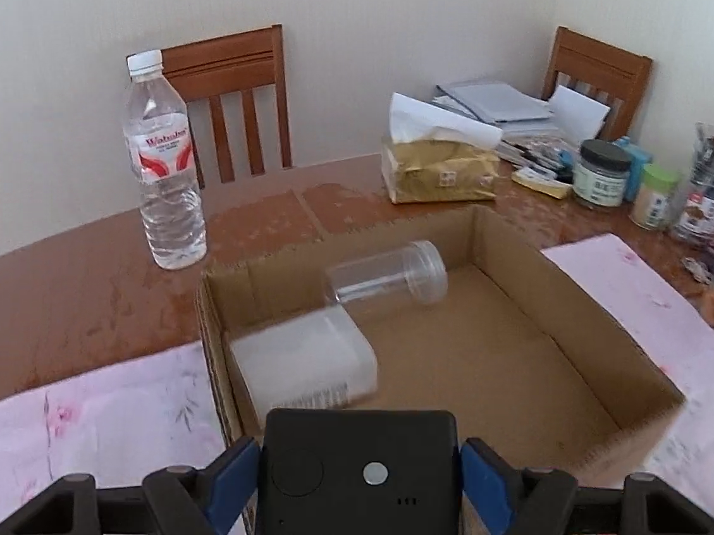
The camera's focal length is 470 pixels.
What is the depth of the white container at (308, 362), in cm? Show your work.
Actual size ≈ 8.2 cm
Edge pixels: (247, 387), (369, 344)
Apparent size = √((369 − 247)² + (387 − 344)²) = 129 px
Depth = focal length × actual size ÷ apparent size = 470 × 8.2 ÷ 129 = 29.9 cm
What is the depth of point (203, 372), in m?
0.354
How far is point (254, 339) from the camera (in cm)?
30.4
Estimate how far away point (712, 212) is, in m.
0.446
